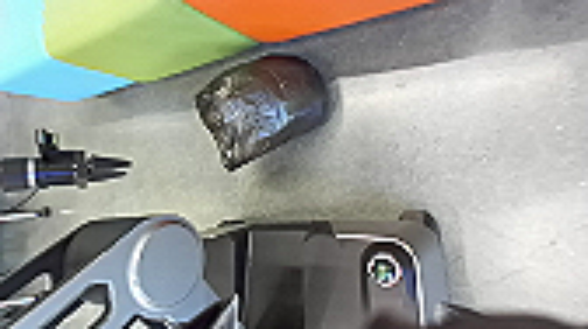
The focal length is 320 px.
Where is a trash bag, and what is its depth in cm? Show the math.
Position in the image: (260, 103)
Edges: (243, 63), (282, 141)
Apparent span = sqrt((282 - 243)^2 + (141 - 63)^2) = 87 px
Physical span ≈ 23.0 cm
Depth = focal length * physical span / apparent span = 320 * 23.0 / 87 = 84.6 cm
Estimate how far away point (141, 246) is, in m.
0.359
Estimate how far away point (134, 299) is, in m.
0.343
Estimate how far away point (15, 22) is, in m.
1.151
